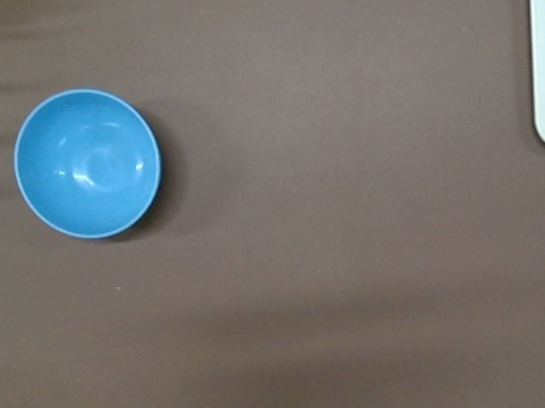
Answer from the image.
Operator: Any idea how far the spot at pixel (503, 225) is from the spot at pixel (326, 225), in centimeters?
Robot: 17.6 cm
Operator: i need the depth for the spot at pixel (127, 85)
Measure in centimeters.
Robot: 56.7 cm
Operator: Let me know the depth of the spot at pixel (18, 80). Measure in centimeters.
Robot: 57.7 cm
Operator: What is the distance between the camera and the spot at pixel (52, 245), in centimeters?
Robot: 58.2 cm
